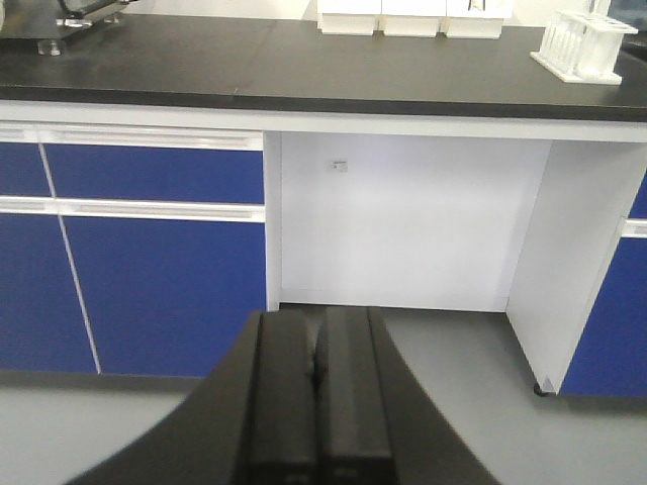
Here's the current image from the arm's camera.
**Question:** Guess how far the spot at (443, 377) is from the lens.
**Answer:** Close to 1.24 metres.

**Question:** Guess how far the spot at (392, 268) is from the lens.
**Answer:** Close to 1.41 metres.

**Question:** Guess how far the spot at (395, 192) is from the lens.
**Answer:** Close to 1.29 metres.

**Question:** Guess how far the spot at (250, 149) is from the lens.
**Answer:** Close to 0.88 metres.

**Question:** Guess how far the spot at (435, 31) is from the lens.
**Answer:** Close to 1.27 metres.

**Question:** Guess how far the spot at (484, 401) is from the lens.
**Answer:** Close to 1.18 metres.

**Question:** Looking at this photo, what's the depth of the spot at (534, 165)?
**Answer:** It's roughly 1.24 metres from the lens.

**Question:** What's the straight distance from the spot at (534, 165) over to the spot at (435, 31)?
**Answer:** That's roughly 0.42 metres.

